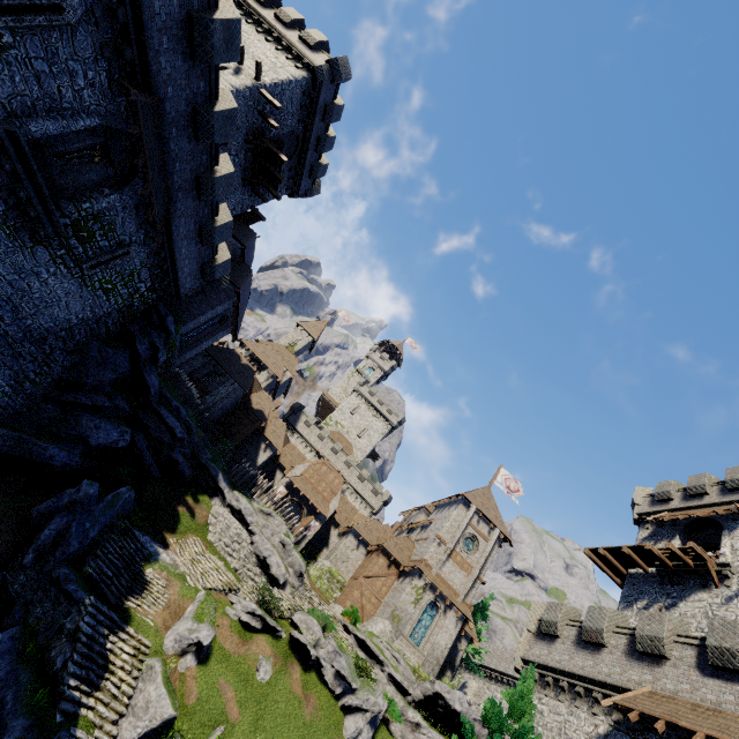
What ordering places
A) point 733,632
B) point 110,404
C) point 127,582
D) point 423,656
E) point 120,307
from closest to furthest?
1. point 733,632
2. point 127,582
3. point 120,307
4. point 110,404
5. point 423,656

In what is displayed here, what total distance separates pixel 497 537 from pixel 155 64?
43.8m

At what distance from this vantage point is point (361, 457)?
65.4m

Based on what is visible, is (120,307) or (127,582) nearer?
(127,582)

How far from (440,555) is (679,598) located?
59.8 feet

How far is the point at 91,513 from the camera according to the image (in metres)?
18.6

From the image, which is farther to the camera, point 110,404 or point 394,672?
point 394,672

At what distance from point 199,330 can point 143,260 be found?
33.7 feet

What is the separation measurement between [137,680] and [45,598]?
518 centimetres

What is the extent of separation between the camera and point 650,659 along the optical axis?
16.2m

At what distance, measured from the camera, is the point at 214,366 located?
36.3 meters

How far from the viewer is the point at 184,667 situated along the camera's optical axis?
56.5ft

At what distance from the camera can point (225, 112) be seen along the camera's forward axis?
15.2 metres

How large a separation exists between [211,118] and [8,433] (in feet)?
58.5

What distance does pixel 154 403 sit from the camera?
24.8 m

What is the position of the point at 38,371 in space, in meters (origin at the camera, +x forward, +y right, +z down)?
(18.39, -16.47, 0.09)

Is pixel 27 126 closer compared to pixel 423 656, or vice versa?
pixel 27 126

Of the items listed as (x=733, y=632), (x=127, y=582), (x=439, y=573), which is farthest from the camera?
(x=439, y=573)

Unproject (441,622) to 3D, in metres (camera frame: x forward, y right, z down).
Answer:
(33.22, 6.49, 22.79)

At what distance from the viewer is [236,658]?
19625 millimetres

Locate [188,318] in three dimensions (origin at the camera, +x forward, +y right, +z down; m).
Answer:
(25.69, -12.56, -3.57)

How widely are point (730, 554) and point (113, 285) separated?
128 feet

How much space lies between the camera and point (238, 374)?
1465 inches
